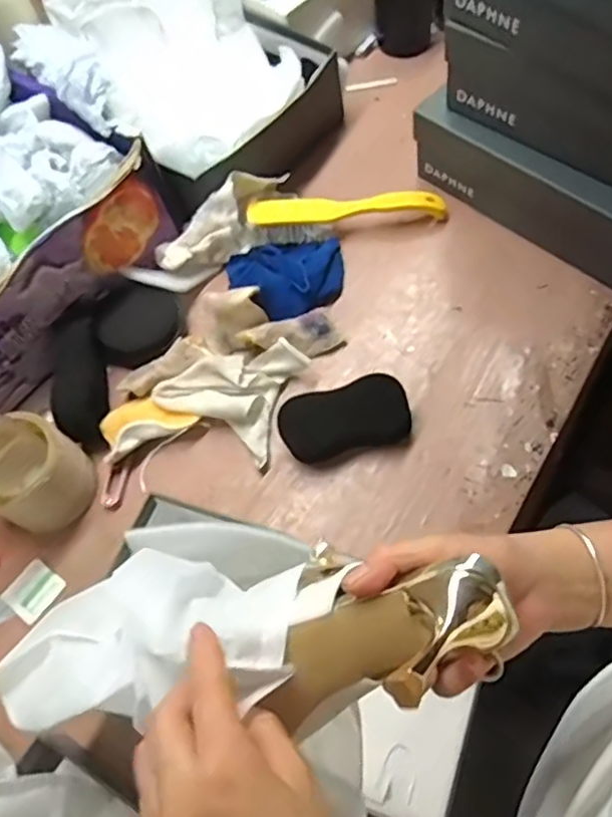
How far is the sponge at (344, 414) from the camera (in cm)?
61.3
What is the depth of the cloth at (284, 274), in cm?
69.8
